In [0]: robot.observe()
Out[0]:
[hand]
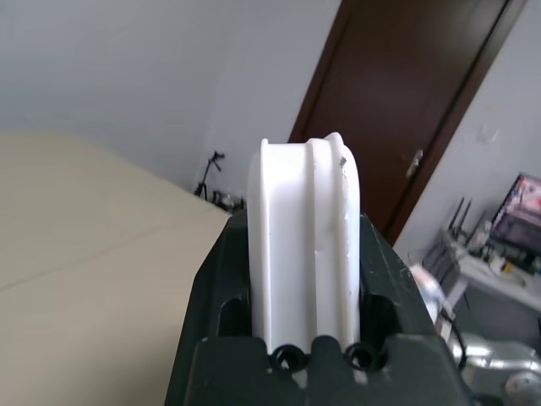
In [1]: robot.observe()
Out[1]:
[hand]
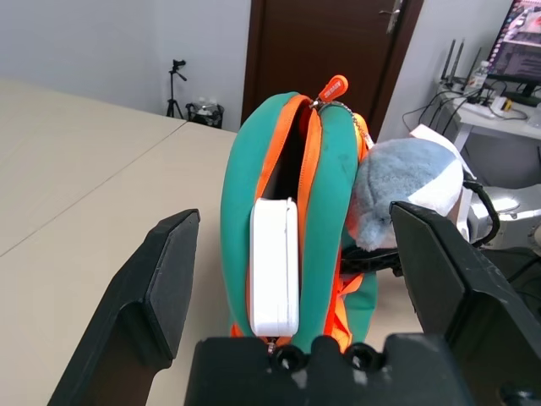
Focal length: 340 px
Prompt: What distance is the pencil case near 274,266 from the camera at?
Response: 0.7ft.

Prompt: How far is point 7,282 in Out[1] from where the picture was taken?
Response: 1.1ft.

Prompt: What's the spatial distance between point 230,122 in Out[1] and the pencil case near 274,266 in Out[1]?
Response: 7.7ft.

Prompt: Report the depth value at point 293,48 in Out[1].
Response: 7.1ft.

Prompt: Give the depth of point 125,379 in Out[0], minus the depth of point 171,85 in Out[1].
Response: -6.6ft.

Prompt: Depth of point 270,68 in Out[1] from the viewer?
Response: 7.3ft.

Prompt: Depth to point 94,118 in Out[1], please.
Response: 2.4ft.

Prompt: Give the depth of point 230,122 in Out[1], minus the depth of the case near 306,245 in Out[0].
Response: 7.7ft.

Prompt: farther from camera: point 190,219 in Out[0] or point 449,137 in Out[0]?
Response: Point 449,137 in Out[0].

